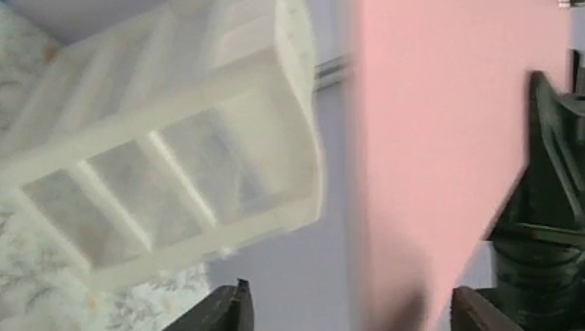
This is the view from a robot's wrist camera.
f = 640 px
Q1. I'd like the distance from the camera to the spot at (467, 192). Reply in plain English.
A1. The distance between the lens and the spot at (467, 192) is 7.2in.

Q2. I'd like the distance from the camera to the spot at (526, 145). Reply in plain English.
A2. The distance between the lens and the spot at (526, 145) is 10.6in.

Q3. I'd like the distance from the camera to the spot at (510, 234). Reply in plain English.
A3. The distance between the lens and the spot at (510, 234) is 12.6in.

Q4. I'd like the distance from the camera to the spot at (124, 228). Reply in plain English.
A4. The distance between the lens and the spot at (124, 228) is 22.6in.

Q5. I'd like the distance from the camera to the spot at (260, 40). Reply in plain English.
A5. The distance between the lens and the spot at (260, 40) is 19.8in.

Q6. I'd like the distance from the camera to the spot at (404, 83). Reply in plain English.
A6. The distance between the lens and the spot at (404, 83) is 5.4in.

